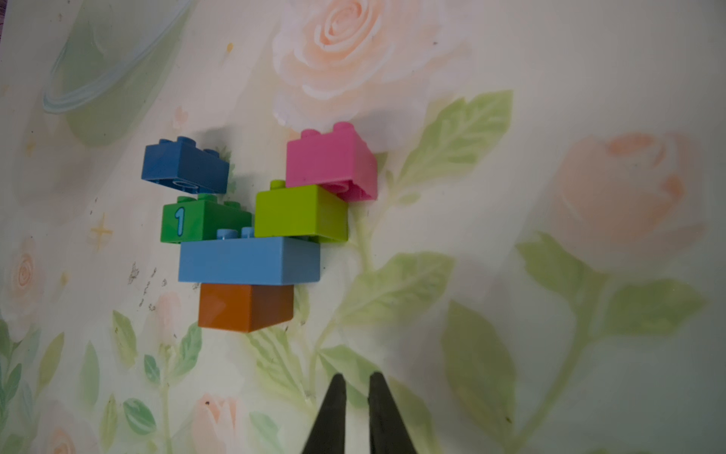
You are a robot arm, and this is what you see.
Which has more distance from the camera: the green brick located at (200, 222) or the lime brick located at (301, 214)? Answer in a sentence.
Between the green brick located at (200, 222) and the lime brick located at (301, 214), the one that lies farther from the camera is the green brick.
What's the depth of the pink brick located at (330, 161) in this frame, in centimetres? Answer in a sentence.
The z-distance from the camera to the pink brick located at (330, 161) is 10.4 centimetres.
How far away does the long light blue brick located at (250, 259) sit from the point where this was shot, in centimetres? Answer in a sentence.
In this image, the depth of the long light blue brick located at (250, 259) is roughly 11.1 centimetres.
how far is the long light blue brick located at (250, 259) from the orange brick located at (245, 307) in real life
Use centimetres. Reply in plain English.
Straight-line distance, the orange brick located at (245, 307) to the long light blue brick located at (250, 259): 2.0 centimetres.
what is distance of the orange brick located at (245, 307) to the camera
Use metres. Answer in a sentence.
Seen from the camera, the orange brick located at (245, 307) lies at a depth of 0.112 metres.
